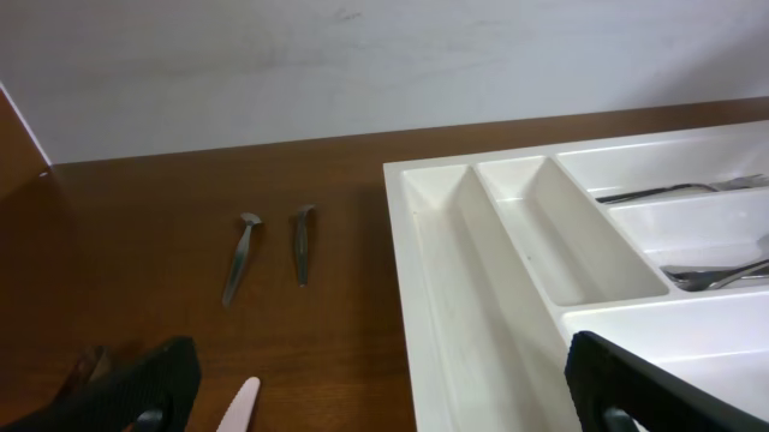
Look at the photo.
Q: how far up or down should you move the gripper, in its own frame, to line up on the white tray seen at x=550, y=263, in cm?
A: 11.9cm down
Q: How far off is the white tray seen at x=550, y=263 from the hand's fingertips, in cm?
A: around 29.5cm
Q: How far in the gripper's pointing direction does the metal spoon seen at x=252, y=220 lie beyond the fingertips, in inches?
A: around 12.4in
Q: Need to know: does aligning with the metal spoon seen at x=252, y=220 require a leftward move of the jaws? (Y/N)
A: Y
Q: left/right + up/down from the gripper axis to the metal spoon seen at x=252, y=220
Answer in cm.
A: 14.7cm to the left, 12.1cm down
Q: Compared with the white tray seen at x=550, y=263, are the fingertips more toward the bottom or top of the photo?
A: bottom
